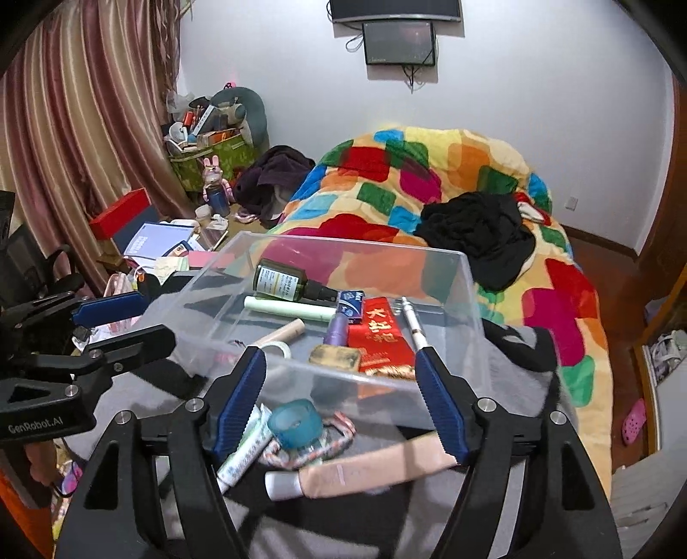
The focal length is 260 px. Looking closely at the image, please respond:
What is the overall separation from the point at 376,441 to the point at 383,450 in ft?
0.076

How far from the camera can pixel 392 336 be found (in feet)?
0.822

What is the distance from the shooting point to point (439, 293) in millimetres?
284

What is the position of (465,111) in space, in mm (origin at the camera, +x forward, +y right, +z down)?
(1181, 752, -1025)

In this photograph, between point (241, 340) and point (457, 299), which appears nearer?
point (457, 299)

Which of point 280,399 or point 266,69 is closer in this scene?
point 280,399

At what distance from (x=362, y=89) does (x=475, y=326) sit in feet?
5.396

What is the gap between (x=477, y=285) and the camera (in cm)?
50.2

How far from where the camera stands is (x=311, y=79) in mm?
1304

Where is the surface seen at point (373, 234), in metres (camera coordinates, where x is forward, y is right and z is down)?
(0.529, 0.073, -0.104)

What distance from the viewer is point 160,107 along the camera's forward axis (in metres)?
1.305

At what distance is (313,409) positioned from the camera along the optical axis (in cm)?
17.9

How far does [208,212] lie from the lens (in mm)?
1003

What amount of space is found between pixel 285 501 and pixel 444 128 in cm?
174.4

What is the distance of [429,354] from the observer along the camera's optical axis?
0.334 feet

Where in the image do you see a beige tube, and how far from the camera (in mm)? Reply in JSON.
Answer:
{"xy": [365, 471], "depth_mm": 150}

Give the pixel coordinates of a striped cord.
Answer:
(331, 447)

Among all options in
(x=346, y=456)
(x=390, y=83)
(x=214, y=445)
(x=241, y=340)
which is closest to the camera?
(x=214, y=445)

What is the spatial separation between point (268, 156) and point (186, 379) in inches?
39.35
